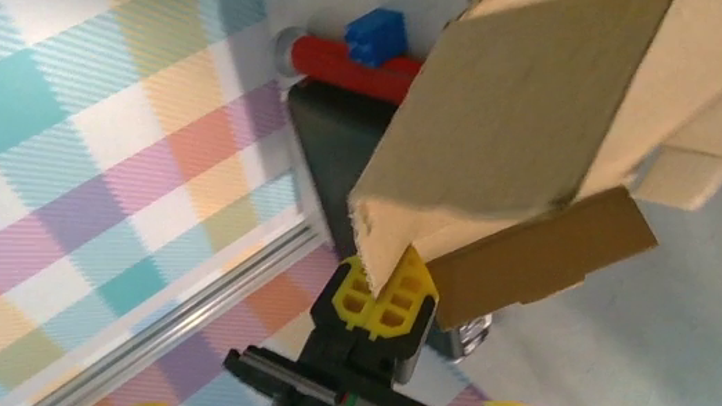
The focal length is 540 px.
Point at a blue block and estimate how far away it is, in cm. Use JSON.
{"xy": [374, 37], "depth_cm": 43.7}
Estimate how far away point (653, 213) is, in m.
0.355
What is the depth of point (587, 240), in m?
0.302
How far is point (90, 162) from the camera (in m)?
0.622
